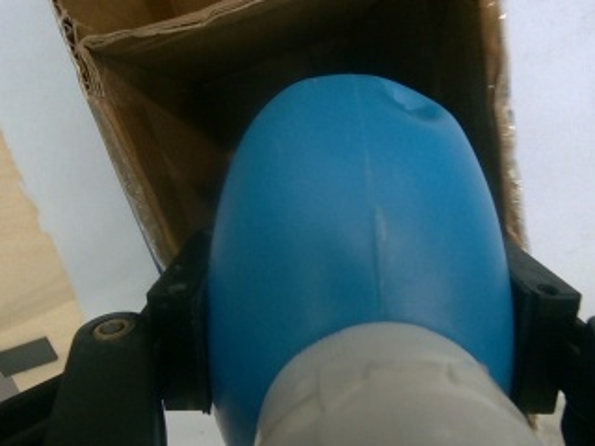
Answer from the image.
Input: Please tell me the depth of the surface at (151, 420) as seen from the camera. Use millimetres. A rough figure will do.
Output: 54 millimetres
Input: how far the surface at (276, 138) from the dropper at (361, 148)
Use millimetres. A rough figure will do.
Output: This photo doesn't show any dropper.
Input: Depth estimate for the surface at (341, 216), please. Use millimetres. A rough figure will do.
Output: 72 millimetres
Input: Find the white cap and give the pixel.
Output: (385, 391)
